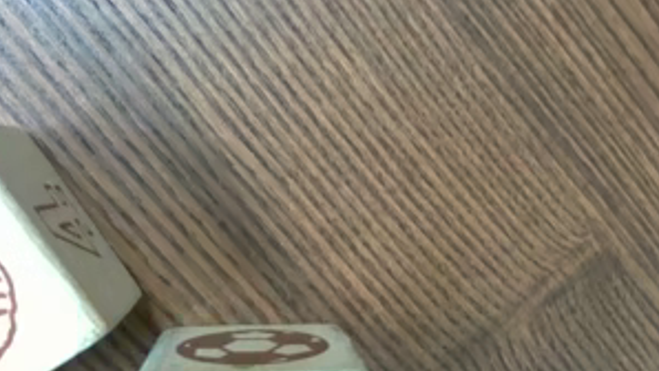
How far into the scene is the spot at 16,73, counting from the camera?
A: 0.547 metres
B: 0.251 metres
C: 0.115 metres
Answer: C
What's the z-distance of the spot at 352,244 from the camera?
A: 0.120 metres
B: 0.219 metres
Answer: A
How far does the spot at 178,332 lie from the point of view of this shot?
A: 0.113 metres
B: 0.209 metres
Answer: A
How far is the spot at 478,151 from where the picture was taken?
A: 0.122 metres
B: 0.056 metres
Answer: A
